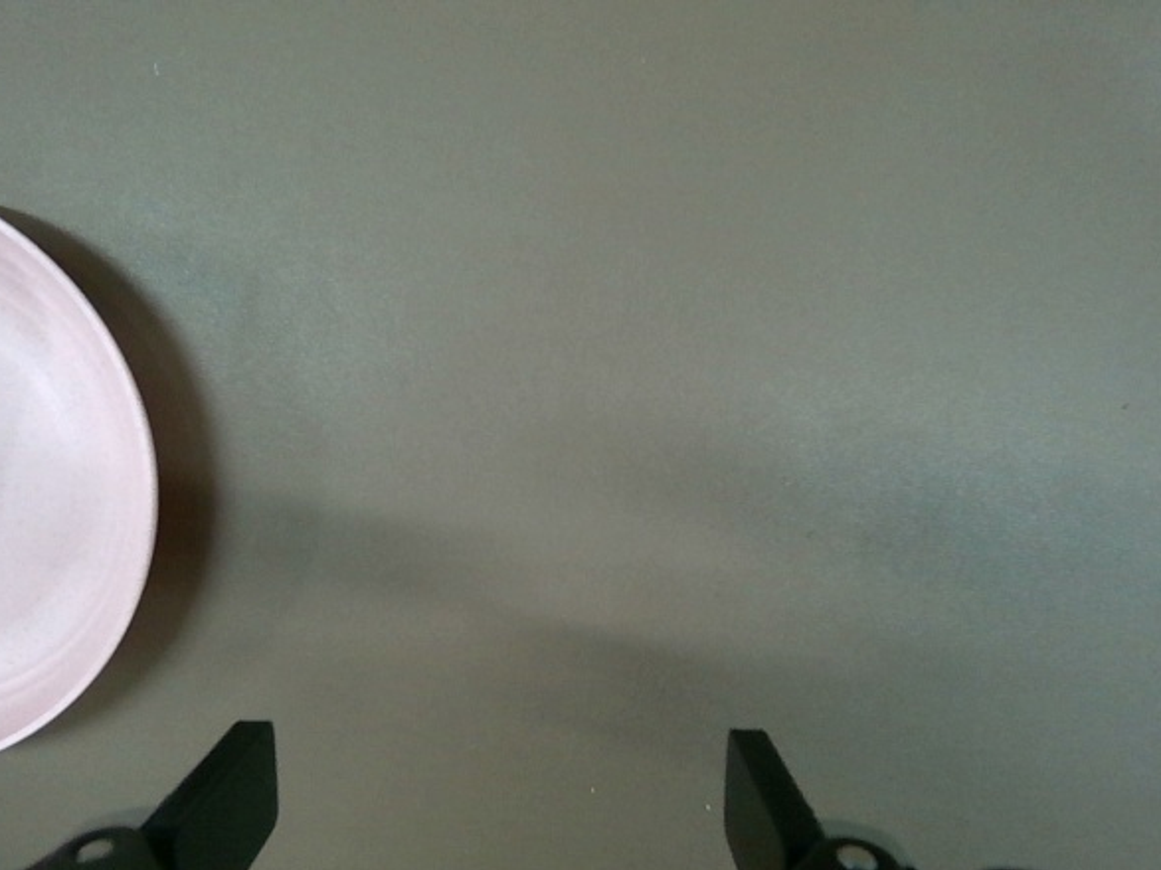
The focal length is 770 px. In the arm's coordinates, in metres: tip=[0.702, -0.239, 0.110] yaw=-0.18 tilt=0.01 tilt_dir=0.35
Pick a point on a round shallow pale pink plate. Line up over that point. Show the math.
Round shallow pale pink plate: at (32, 443)
Where the gripper would land: (518, 630)
Gap right in the image ≈ -0.167 m
Gap up in the image ≈ 0.071 m
Image right, in the arm's axes = (cos(yaw), sin(yaw)) = (cos(-0.18), sin(-0.18)) = (0.984, -0.179)
Image up, in the arm's axes = (-sin(yaw), cos(yaw)) = (0.179, 0.984)
Move = gap right * image right + gap up * image up = -0.167 * (0.984, -0.179) + 0.071 * (0.179, 0.984) = (-0.152, 0.100) m
Target = tip + move = (0.702, -0.239) + (-0.152, 0.100) = (0.550, -0.139) m
Length of the move = sqrt((-0.152)^2 + 0.100^2) = 0.182 m
Lined up to begin with (within 0.02 m)? 0.182 >= 0.02, so no
